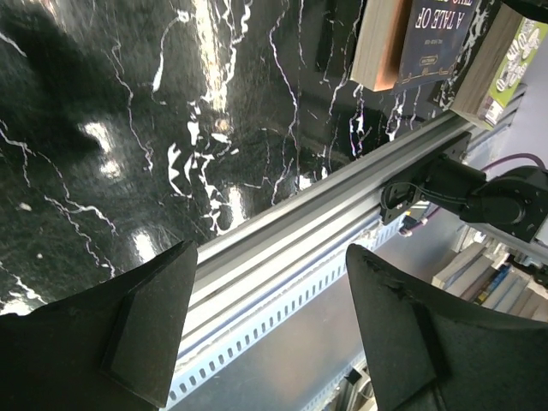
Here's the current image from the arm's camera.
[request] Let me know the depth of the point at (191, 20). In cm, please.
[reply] about 16.8 centimeters
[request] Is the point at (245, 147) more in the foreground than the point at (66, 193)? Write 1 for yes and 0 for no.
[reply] 0
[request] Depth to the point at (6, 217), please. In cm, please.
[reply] about 15.5 centimeters
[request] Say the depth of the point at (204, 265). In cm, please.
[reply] about 26.5 centimeters
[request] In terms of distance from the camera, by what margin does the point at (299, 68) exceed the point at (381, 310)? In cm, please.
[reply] about 12.5 centimeters
